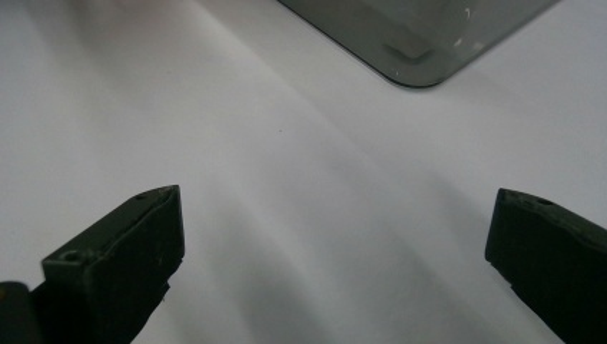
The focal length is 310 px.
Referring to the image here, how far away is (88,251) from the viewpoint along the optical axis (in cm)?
5.5

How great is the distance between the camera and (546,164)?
5.35 inches

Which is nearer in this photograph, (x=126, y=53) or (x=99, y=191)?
(x=99, y=191)

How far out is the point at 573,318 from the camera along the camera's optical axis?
6.6 cm

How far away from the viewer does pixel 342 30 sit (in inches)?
7.37

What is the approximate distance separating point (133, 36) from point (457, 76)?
0.195 meters

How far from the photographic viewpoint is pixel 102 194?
0.139 meters

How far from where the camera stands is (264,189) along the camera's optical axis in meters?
0.136

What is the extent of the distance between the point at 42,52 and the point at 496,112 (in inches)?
10.40

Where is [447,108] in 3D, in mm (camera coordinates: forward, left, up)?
(154, -72, 32)

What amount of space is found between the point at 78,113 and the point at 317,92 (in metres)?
0.128

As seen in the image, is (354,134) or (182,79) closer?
(354,134)

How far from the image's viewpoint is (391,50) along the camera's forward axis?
0.176 meters

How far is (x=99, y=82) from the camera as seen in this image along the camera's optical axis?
0.176m

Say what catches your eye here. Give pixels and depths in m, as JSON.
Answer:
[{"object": "box", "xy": [414, 43], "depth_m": 0.179}]

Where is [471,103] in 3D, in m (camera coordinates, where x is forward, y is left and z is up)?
(0.155, -0.085, 0.035)

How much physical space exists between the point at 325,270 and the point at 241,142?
7.1 cm

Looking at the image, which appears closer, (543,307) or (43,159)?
(543,307)
